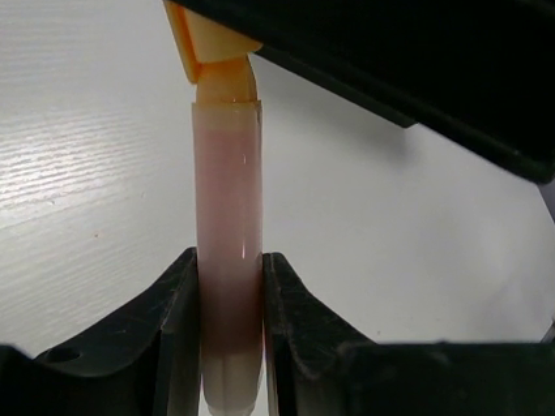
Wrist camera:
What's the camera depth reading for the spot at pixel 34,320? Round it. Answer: Somewhere near 9 inches.
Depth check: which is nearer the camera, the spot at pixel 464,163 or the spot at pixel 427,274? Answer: I'd say the spot at pixel 427,274.
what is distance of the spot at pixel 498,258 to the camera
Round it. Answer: 21 inches.
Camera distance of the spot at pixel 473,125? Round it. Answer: It's roughly 3 inches from the lens.
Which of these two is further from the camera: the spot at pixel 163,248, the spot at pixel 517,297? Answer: It would be the spot at pixel 517,297.
